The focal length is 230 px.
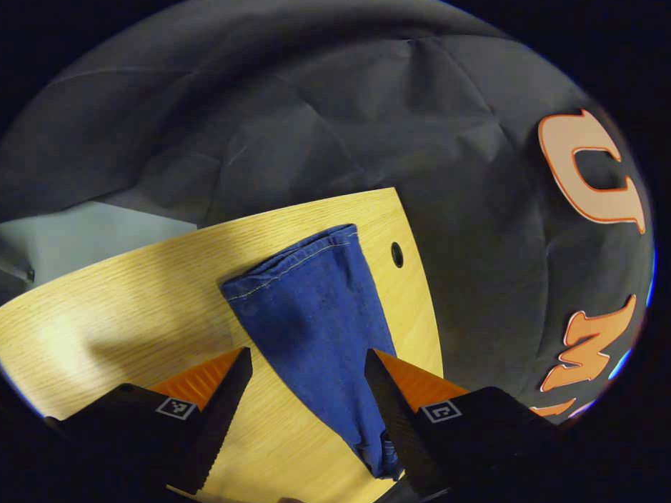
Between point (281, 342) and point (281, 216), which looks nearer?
point (281, 342)

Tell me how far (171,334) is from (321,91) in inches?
22.50

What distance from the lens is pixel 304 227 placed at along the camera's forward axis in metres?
0.262

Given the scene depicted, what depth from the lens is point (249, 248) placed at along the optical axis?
0.195 m

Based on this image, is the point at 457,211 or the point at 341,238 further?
the point at 457,211

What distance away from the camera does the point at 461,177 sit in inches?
17.85

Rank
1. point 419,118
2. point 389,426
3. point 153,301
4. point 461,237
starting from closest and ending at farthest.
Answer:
point 389,426
point 153,301
point 419,118
point 461,237

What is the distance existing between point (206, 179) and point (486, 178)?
0.785 meters

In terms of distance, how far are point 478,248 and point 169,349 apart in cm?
60.2

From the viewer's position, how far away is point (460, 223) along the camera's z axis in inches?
19.61

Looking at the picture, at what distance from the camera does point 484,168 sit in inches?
16.08

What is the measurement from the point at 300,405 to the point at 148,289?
0.192 metres

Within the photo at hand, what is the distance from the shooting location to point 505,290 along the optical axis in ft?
1.484

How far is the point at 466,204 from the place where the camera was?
471mm

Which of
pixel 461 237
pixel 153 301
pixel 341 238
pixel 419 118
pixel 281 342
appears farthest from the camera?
pixel 461 237

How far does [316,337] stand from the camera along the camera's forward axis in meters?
0.229

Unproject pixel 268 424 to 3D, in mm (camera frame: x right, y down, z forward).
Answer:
(-57, 183, 149)

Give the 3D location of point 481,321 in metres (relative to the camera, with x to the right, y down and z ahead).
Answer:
(0.421, 0.217, 0.527)

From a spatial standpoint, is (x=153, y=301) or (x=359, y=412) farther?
(x=359, y=412)

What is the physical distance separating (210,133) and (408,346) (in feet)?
2.536

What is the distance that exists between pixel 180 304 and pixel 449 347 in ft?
2.546

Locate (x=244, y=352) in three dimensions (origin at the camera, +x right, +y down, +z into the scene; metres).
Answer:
(-0.059, 0.077, 0.130)

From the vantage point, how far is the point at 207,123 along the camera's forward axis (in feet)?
1.421
